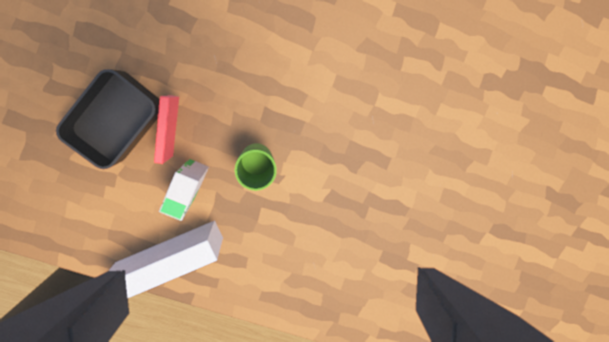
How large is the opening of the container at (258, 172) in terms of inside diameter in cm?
3.0 cm
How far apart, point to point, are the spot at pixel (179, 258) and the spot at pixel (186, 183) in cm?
6.7 cm
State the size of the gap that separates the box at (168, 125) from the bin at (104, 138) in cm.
0.6 cm
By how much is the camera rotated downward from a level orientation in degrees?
78 deg
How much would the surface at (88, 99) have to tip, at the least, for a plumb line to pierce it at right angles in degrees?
89 deg
